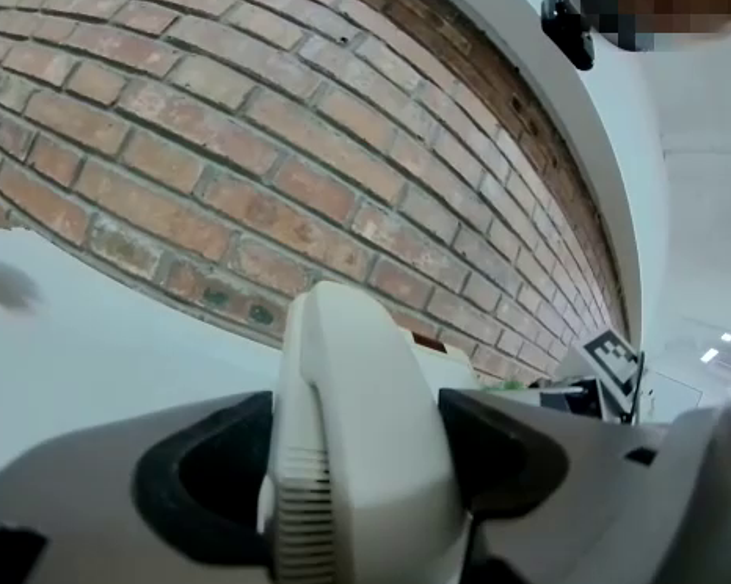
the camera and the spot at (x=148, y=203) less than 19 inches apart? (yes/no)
Yes

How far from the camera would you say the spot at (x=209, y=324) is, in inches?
10.3

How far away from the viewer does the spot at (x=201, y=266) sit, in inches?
9.6

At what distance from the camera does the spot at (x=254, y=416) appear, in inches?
2.6

